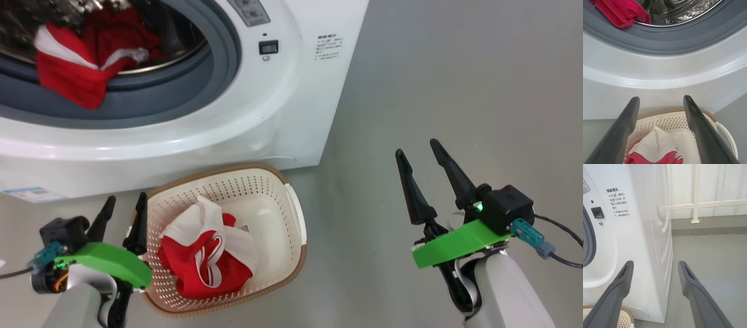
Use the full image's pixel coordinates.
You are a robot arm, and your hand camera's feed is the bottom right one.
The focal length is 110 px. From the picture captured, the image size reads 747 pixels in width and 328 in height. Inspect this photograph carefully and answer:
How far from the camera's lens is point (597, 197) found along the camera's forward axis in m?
0.191

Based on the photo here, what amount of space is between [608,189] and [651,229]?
0.359 ft

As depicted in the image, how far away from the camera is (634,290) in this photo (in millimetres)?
310

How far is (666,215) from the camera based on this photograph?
43.9 centimetres

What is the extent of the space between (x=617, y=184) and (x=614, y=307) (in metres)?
0.168

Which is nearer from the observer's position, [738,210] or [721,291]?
[721,291]

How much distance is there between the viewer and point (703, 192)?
0.900 m

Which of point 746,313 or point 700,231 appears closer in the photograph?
point 746,313

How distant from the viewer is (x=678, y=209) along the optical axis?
3.102 feet

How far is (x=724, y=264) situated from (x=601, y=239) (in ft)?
2.148

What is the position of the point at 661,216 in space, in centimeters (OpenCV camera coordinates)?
(-1.0, -9.1, 34.7)

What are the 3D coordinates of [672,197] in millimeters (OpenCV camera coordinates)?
(59, -385, 899)

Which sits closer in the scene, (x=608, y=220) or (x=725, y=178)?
(x=608, y=220)

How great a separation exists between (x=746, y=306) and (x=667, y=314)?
0.315m

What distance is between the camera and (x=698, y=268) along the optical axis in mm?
666

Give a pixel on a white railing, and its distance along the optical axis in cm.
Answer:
(695,193), 86.7 cm

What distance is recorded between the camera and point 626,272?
8.0cm

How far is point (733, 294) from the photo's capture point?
515 mm
